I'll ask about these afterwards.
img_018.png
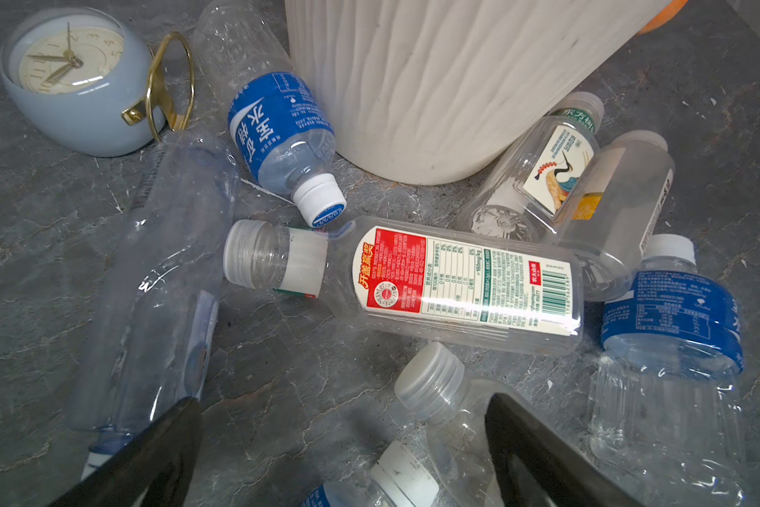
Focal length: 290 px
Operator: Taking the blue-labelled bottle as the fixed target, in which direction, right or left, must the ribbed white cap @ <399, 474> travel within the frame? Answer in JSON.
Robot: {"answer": "left"}
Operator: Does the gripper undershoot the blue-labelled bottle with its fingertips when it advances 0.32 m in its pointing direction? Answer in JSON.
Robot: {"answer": false}
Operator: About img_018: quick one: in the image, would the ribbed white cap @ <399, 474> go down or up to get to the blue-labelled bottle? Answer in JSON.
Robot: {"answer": "up"}
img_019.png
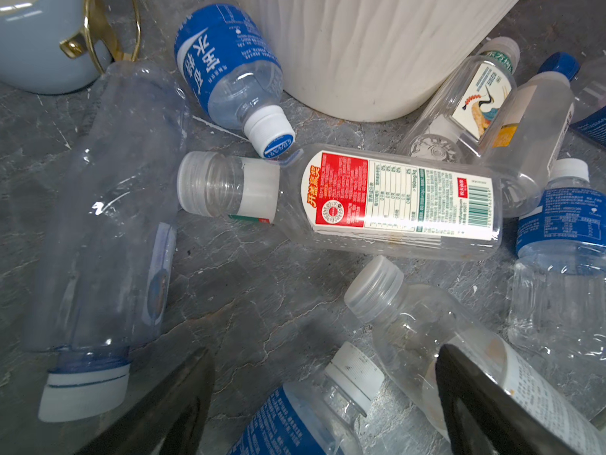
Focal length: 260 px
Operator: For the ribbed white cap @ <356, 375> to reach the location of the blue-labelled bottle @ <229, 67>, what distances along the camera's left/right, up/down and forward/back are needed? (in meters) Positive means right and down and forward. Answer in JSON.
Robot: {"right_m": -0.08, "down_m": -0.17, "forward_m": 0.02}
